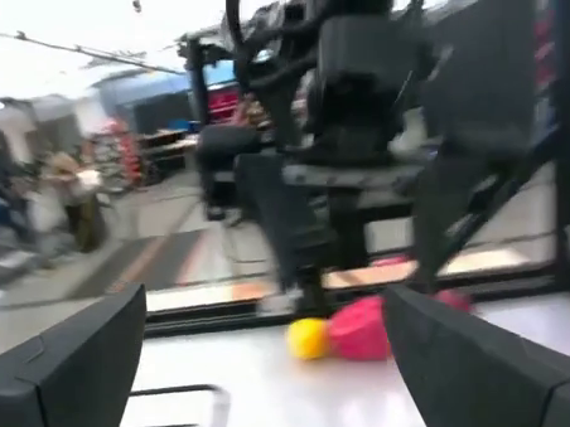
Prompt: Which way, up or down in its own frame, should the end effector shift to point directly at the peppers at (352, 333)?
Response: The gripper should go down.

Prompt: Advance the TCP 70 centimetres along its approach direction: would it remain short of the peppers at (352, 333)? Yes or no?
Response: no

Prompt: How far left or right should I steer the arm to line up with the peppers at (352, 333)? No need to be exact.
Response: Best guess: 14 centimetres right.

